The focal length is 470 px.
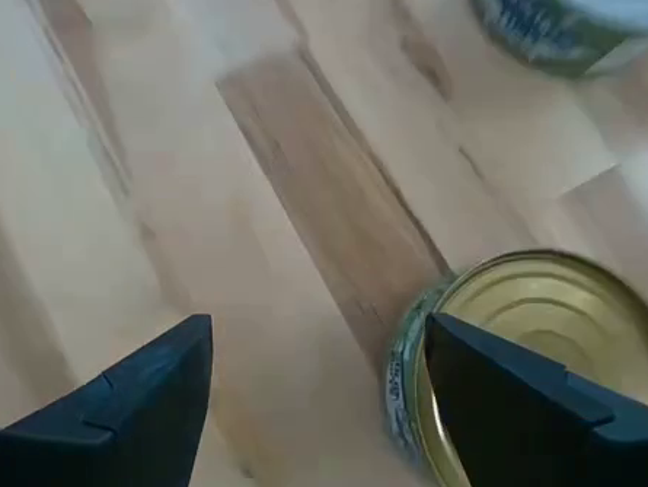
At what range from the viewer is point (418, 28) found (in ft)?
0.65

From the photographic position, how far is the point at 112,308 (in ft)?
0.50

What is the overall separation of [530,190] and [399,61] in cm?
7.2

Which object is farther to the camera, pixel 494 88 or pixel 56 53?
pixel 494 88

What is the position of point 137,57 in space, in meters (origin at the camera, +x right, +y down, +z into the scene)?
(-0.071, -0.070, 0.174)

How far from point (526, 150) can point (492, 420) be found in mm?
142

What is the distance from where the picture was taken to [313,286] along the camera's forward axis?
0.17 metres

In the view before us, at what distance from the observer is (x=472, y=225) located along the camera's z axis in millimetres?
184

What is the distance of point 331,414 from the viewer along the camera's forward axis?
159 millimetres

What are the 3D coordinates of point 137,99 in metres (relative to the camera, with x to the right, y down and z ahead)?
(-0.069, -0.053, 0.170)

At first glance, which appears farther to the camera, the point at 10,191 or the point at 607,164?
the point at 607,164

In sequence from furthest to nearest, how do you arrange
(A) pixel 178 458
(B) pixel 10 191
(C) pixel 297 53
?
(C) pixel 297 53 > (B) pixel 10 191 > (A) pixel 178 458

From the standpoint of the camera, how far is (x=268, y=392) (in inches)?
6.17

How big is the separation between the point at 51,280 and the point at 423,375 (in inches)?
4.86

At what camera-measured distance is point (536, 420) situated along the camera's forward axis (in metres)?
0.07

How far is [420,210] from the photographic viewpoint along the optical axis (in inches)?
7.14

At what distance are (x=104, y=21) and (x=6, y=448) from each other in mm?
183

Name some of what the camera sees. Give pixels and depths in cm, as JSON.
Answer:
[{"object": "gold-lidded tin", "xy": [578, 321], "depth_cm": 14.8}]
